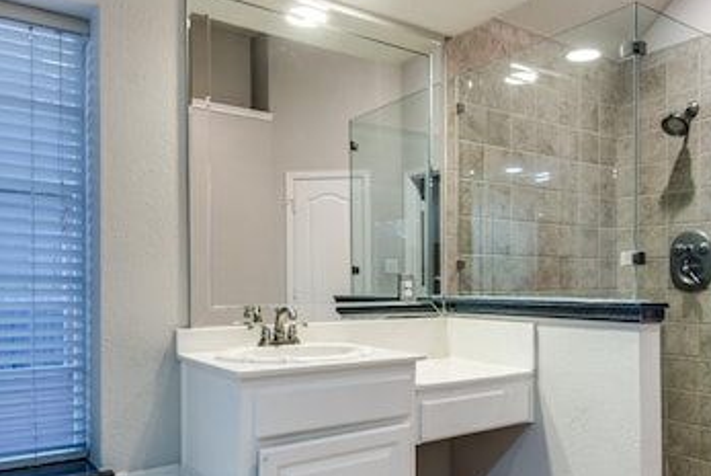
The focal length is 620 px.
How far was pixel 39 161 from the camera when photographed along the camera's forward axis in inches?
81.3

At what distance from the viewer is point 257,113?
229 cm

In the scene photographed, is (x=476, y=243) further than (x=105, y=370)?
Yes

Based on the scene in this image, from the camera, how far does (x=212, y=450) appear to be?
1.76 meters

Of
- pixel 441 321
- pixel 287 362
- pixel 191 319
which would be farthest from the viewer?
pixel 441 321

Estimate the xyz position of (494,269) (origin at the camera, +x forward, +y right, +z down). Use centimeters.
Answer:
(275, 63, 15)

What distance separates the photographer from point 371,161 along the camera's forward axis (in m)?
2.56

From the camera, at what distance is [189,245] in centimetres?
211

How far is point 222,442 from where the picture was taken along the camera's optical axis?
1.69 m

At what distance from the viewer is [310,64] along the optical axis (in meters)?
2.43

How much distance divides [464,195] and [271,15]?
42.7 inches

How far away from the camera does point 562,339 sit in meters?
2.07

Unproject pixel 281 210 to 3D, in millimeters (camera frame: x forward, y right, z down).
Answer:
(2309, -266, -96)

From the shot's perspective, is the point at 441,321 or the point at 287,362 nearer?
the point at 287,362

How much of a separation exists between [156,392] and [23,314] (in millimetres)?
473

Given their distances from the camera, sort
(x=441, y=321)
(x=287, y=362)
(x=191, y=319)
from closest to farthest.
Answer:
(x=287, y=362)
(x=191, y=319)
(x=441, y=321)

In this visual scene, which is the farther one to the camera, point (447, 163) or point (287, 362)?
point (447, 163)

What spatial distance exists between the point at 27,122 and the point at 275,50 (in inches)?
34.0

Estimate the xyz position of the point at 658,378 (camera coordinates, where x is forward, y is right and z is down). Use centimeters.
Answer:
(187, 96, 44)

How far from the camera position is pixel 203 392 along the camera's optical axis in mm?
1843

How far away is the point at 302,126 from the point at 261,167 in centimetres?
25

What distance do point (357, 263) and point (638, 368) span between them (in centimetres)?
112

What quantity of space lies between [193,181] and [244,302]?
447mm
